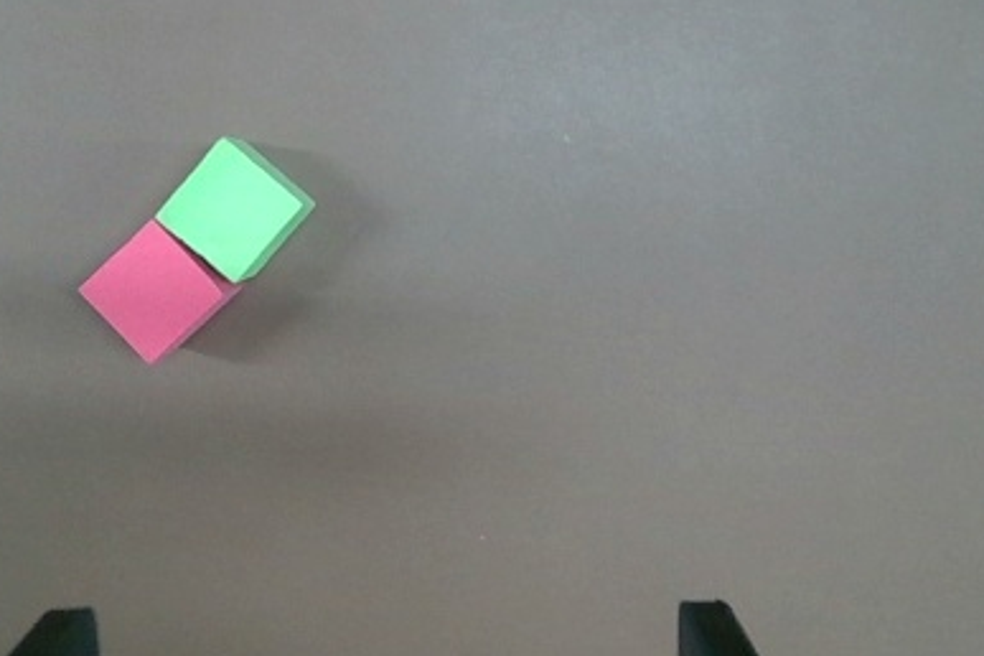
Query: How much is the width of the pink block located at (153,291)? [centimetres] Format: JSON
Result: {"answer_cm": 6.2}
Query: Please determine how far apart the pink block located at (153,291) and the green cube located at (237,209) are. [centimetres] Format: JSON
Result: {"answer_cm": 6.6}
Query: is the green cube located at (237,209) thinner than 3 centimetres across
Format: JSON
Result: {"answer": false}
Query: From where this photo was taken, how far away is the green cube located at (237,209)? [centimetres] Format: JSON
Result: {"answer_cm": 54.5}
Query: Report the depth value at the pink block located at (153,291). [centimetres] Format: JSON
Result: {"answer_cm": 55.0}
